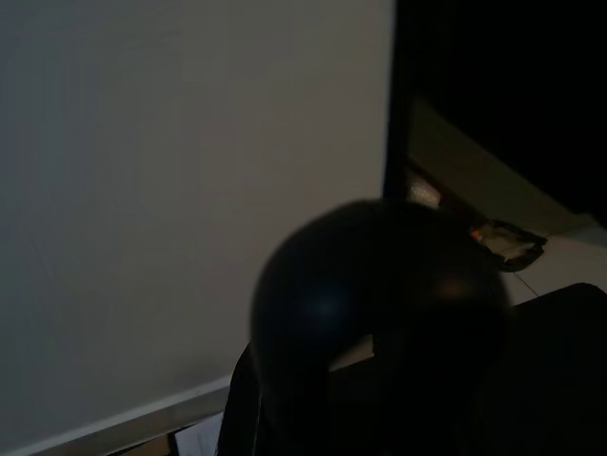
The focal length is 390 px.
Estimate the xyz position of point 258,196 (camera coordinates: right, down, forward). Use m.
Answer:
(-0.061, -0.037, 0.525)

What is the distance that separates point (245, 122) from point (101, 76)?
6.06 inches

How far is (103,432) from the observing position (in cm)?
71.3

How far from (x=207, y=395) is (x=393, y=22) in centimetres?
70.6

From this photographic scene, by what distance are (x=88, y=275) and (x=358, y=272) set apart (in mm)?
522

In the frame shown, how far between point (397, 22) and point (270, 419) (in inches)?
18.42

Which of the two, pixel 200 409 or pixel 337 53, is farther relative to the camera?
pixel 200 409

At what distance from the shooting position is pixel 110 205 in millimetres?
462

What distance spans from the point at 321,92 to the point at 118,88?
0.223 metres

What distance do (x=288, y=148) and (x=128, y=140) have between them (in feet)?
0.619

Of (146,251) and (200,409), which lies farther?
(200,409)

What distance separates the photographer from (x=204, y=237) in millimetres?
536

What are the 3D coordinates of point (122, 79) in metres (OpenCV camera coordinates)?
(-0.181, -0.144, 0.384)

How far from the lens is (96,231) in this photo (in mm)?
475

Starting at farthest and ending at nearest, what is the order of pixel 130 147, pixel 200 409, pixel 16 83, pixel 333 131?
pixel 200 409
pixel 333 131
pixel 130 147
pixel 16 83

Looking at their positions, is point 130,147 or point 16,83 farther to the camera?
point 130,147

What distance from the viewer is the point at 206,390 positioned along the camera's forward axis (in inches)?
29.11

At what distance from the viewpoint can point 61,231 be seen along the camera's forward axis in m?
0.460

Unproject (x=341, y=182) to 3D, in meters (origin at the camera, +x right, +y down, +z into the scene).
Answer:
(0.056, -0.058, 0.556)

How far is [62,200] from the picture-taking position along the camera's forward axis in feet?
1.440

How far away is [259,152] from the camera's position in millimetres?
485

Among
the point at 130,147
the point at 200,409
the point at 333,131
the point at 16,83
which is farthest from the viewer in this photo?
the point at 200,409

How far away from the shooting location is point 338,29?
1.385ft
